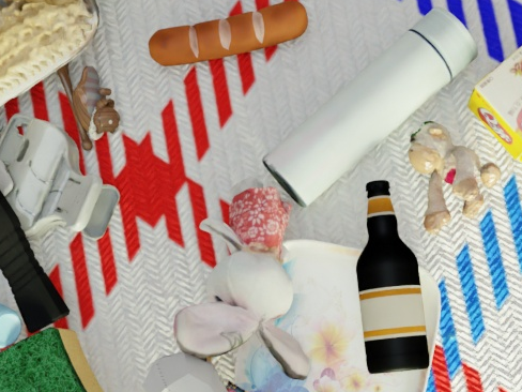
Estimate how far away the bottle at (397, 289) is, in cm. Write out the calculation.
Edge pixels: (379, 179), (401, 372)
Real size ≈ 18.3 cm
Size in pixels = sqrt((401 - 379)^2 + (372 - 179)^2) = 194 px
Focal length ≈ 980 px
Depth = focal length * real size / size in pixels = 980 * 18.3 / 194 = 92.4 cm
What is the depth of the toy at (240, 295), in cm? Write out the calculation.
Edge pixels: (276, 189), (277, 363)
Real size ≈ 16.4 cm
Size in pixels = sqrt((277 - 276)^2 + (363 - 189)^2) = 174 px
Depth = focal length * real size / size in pixels = 980 * 16.4 / 174 = 92.4 cm
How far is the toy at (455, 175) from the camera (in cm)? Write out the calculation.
Edge pixels: (433, 121), (433, 234)
Real size ≈ 10.8 cm
Size in pixels = 234 - 121 = 113 px
Depth = focal length * real size / size in pixels = 980 * 10.8 / 113 = 93.7 cm
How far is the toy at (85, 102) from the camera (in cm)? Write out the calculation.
Edge pixels: (64, 65), (92, 149)
Real size ≈ 9.1 cm
Size in pixels = sqrt((92 - 64)^2 + (149 - 65)^2) = 89 px
Depth = focal length * real size / size in pixels = 980 * 9.1 / 89 = 100.2 cm
